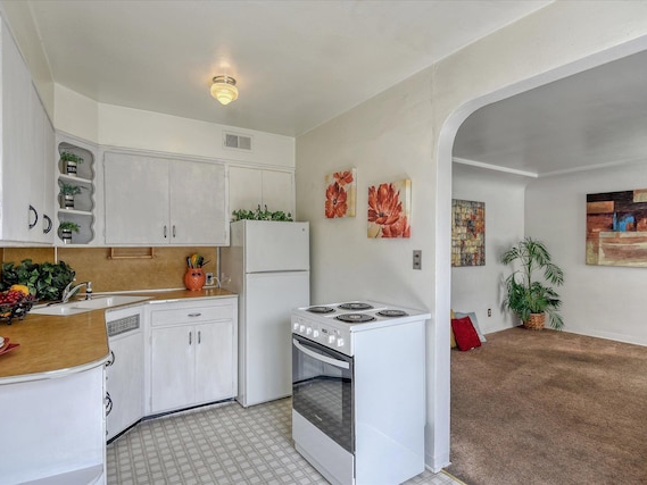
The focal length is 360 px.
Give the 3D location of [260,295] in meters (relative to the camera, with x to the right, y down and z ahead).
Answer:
(-0.56, 0.48, 3.20)

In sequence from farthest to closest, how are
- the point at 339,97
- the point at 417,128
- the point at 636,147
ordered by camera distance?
1. the point at 636,147
2. the point at 339,97
3. the point at 417,128

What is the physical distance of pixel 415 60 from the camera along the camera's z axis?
7.74 ft

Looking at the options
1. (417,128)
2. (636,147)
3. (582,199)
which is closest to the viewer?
(417,128)

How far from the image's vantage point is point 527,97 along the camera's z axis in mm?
2857

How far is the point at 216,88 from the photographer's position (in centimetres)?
245

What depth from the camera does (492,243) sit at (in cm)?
591

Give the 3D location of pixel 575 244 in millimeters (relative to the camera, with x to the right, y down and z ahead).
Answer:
(3915, 36, 5699)

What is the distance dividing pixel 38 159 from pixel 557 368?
5.15 metres

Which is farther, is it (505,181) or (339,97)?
(505,181)

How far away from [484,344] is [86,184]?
5131mm

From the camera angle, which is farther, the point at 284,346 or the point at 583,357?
the point at 583,357

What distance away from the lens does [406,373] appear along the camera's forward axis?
221 cm

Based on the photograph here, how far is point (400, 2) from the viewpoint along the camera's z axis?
180 cm

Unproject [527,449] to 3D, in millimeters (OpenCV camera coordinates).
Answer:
(1404, 1431, 2525)

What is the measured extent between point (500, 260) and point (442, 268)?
424 centimetres

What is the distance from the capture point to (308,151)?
12.2 ft

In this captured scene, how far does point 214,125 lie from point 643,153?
5.25 metres

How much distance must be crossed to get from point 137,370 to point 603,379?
4494mm

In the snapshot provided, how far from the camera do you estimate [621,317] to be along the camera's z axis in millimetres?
5251

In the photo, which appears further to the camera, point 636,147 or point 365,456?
point 636,147

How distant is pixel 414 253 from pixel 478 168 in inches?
129

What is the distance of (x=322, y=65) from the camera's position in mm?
2419
